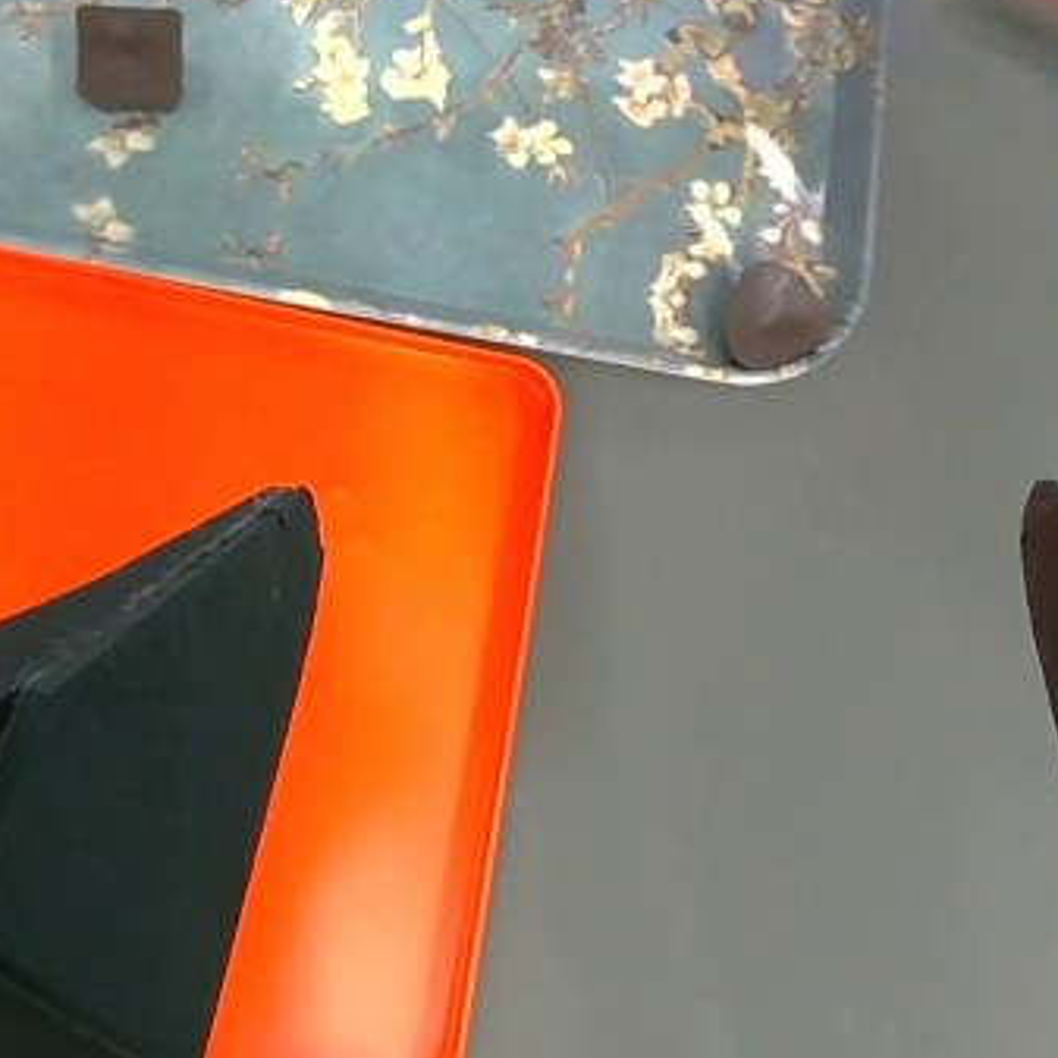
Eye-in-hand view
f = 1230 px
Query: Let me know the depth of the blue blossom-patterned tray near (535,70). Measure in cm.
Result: 38.2 centimeters
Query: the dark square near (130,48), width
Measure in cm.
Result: 2.5 centimeters
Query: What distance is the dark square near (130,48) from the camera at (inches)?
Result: 13.0 inches
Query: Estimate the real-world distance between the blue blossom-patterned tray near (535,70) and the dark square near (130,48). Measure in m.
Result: 0.117 meters
